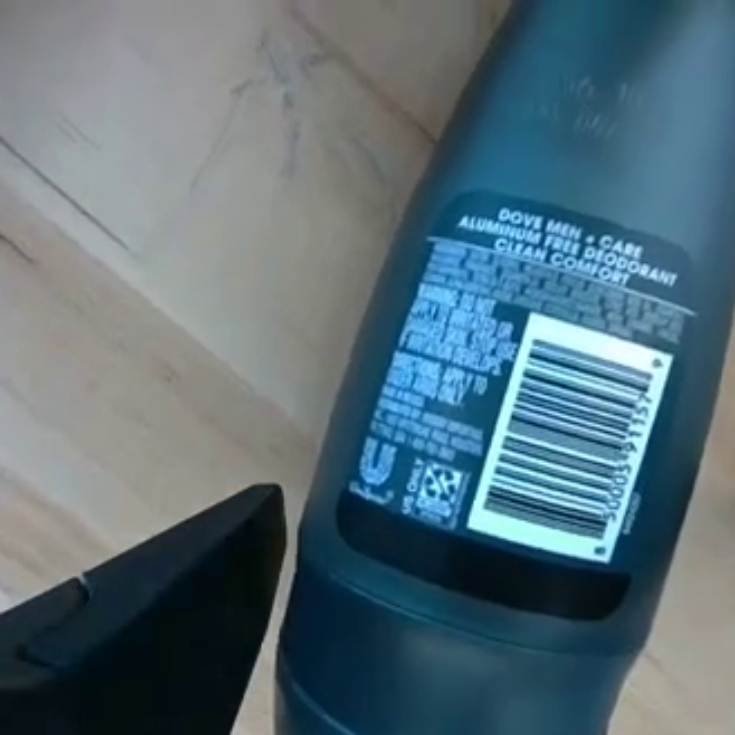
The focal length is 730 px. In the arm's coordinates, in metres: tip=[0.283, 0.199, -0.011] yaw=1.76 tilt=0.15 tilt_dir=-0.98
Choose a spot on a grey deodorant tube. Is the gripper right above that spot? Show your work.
Grey deodorant tube: at (521, 383)
Spot straight below the gripper: (542, 526)
Error right in the picture ≈ -0.002 m
Error up in the picture ≈ 0.034 m
Picture right, in the arm's axes = (cos(yaw), sin(yaw)) = (cos(1.76), sin(1.76)) = (-0.188, 0.982)
Picture up, in the arm's axes = (-sin(yaw), cos(yaw)) = (-0.982, -0.188)
Move = error right * picture right + error up * picture up = -0.002 * (-0.188, 0.982) + 0.034 * (-0.982, -0.188) = (-0.033, -0.008) m
Target = tip + move = (0.283, 0.199) + (-0.033, -0.008) = (0.250, 0.191) m
Distance to move = sqrt((-0.033)^2 + (-0.008)^2) = 0.034 m
Lined up (within 0.02 m)? 0.034 >= 0.02, so no
